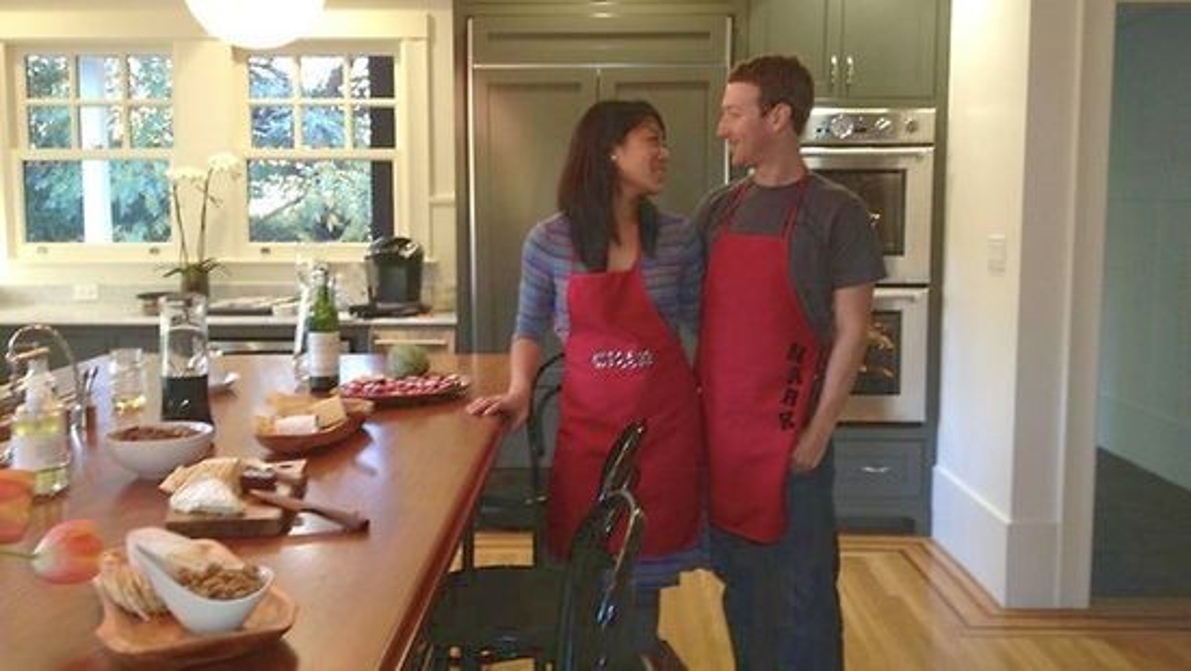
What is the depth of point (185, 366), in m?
1.965
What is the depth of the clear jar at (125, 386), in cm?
222.1
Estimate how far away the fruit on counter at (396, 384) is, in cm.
232.4
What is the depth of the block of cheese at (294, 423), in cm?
183.1
